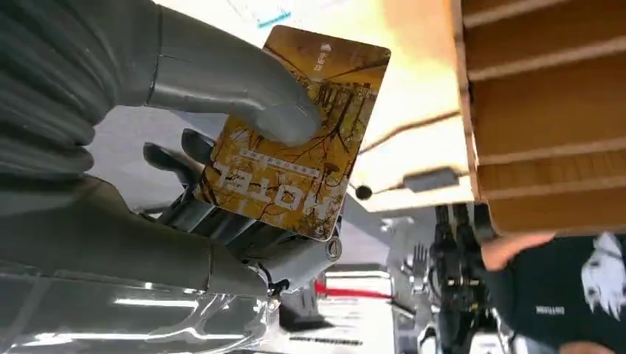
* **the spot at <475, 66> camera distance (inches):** 5.8
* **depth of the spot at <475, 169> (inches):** 7.3
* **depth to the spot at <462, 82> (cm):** 14.9
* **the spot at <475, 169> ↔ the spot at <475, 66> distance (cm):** 6.4
